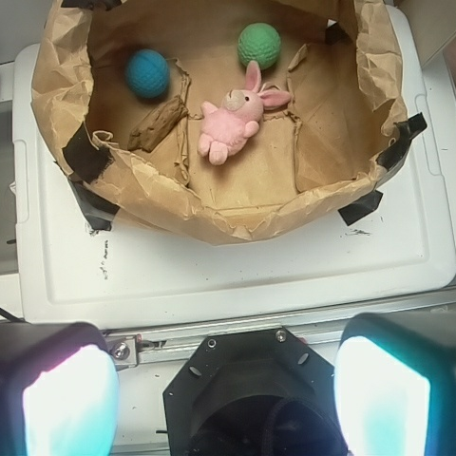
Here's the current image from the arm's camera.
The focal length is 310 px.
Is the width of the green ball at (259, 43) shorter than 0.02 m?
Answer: no
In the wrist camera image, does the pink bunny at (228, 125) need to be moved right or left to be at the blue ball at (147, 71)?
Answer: left
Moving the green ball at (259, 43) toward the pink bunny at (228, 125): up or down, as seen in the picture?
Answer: down
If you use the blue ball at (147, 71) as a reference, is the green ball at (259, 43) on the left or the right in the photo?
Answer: right
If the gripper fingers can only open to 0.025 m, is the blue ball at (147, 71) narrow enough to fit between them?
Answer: no
